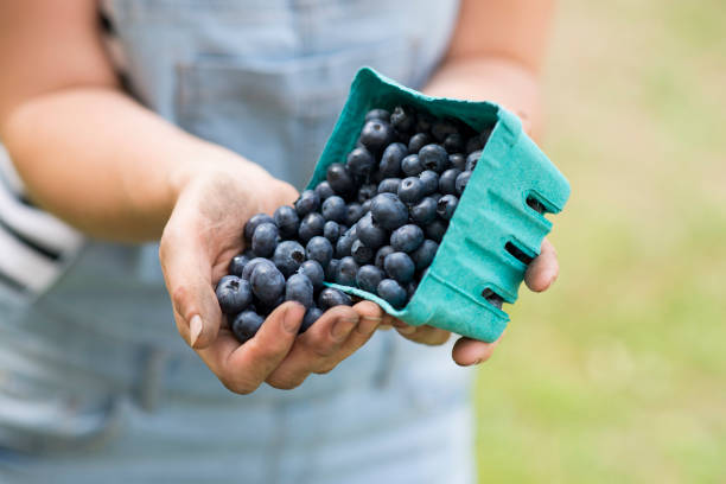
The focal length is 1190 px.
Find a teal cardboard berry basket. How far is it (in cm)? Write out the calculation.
Position in the image: (477, 217)
Endpoints: (368, 68), (505, 326)
Span in the image = √((505 − 368)² + (326 − 68)²) = 292 px
Physical span ≈ 13.5 cm
Distance = focal length × physical span / span in the image = 1190 × 13.5 / 292 = 55.0 cm
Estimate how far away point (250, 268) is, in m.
0.570
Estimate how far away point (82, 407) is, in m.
0.696
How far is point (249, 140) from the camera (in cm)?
67.9
